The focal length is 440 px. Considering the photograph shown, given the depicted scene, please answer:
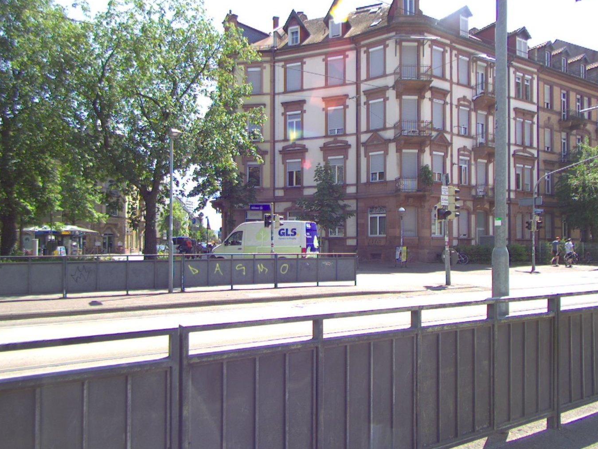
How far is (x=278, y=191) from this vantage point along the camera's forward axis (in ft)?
112

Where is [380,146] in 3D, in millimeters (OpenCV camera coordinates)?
(5702, -5259, 31047)

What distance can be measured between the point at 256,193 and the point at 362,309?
84.2 ft

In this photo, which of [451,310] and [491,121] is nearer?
[491,121]

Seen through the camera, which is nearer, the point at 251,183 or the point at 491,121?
the point at 491,121

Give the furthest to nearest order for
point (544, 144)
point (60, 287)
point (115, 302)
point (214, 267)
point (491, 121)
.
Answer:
1. point (544, 144)
2. point (214, 267)
3. point (60, 287)
4. point (115, 302)
5. point (491, 121)

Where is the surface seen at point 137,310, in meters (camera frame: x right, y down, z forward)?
(-3.35, 1.71, 8.89)

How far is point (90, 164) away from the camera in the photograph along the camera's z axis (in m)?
18.9

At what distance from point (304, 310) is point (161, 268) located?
4.32 m

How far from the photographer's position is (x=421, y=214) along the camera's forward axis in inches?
1206

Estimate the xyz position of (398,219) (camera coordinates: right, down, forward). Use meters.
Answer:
(6.13, -0.28, 27.17)

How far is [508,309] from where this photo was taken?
9397mm

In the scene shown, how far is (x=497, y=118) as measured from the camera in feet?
10.6

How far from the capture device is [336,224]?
108 ft

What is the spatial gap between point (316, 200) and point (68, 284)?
19.7 meters

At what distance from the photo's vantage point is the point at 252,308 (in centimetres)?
936

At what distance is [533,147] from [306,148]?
1975 centimetres

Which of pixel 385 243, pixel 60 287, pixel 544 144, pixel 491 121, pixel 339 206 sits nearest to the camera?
pixel 491 121

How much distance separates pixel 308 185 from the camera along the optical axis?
33.4 m

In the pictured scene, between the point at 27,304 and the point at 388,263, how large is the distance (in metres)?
21.6

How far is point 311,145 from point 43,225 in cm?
2369

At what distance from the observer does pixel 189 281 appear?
11.7 m

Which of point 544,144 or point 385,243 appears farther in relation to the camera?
point 544,144
